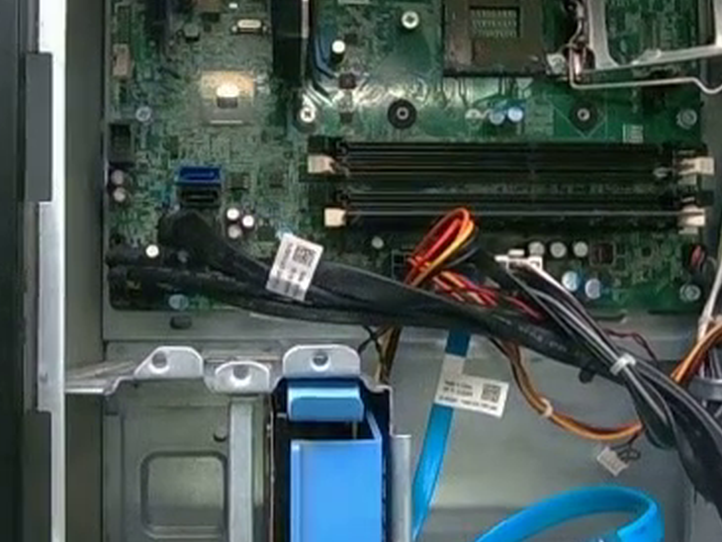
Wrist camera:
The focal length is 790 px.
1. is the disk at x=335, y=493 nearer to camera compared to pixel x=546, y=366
Yes
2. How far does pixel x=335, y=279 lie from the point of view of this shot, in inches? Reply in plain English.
The camera is separated from pixel x=335, y=279 by 9.7 in.
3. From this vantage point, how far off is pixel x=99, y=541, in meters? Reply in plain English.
In this image, the depth of pixel x=99, y=541 is roughly 0.306 m.
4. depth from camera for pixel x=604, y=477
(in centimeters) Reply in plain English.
Measured from the camera, pixel x=604, y=477 is 34.2 cm away.
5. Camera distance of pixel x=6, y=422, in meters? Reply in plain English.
The z-distance from the camera to pixel x=6, y=422 is 0.153 m.
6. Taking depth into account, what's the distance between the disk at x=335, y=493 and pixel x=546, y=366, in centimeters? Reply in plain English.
The segment joining the disk at x=335, y=493 and pixel x=546, y=366 has a length of 18.6 cm.
